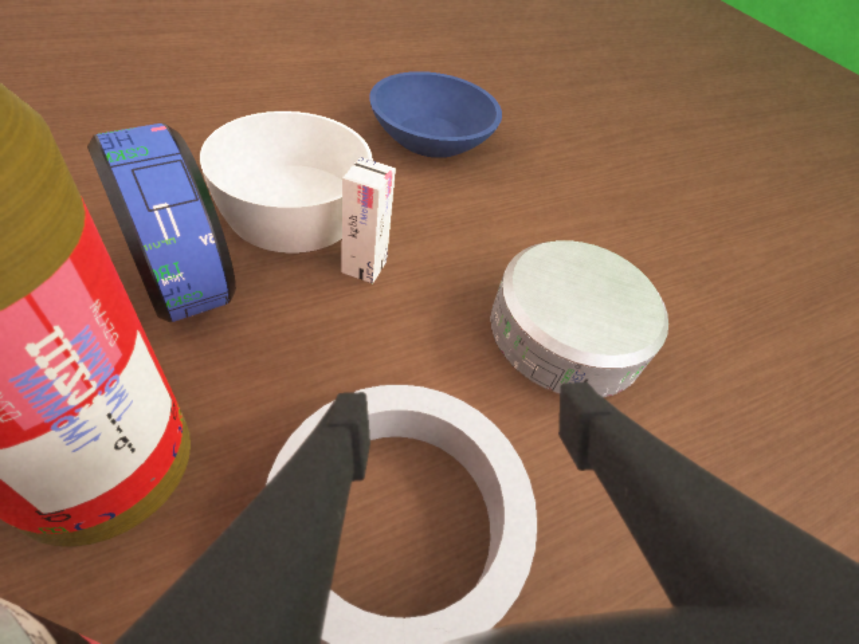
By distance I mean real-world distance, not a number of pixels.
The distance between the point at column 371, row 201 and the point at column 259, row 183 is 4.5 inches.
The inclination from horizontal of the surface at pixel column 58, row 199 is 90 degrees.
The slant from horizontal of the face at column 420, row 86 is 59 degrees.
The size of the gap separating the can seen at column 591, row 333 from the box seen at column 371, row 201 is 2.6 inches.
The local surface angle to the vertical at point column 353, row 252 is 0 degrees.
